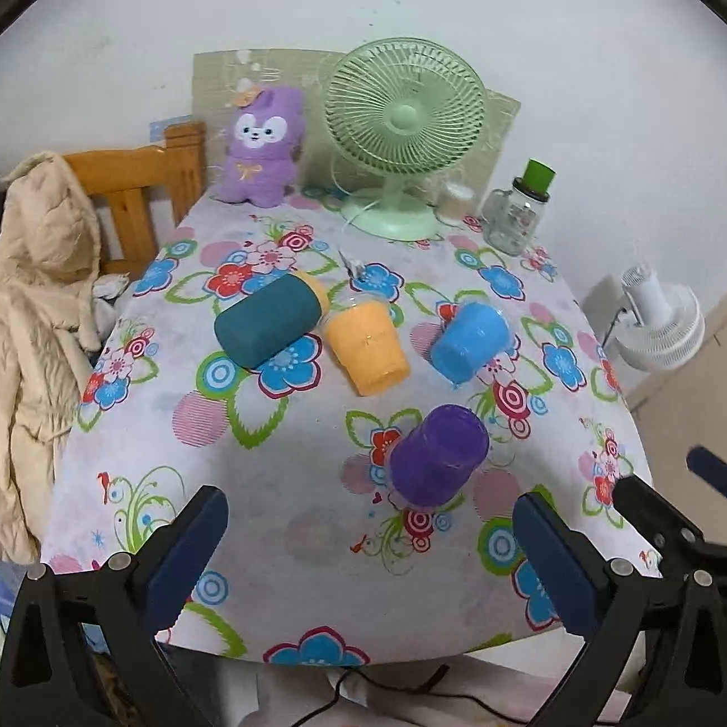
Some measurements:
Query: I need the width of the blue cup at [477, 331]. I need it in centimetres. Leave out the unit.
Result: 5.8
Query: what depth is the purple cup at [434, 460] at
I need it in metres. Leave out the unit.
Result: 0.231
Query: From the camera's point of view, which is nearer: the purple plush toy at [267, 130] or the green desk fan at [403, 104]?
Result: green desk fan
